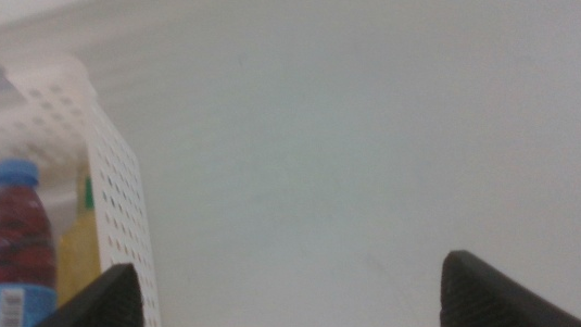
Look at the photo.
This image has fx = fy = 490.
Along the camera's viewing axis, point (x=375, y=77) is 502 mm out.
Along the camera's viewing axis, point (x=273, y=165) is 474 mm out.
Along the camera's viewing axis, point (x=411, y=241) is 434 mm out.
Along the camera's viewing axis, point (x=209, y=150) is 486 mm out.
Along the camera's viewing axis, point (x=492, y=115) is 474 mm out.
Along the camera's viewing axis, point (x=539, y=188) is 442 mm out.
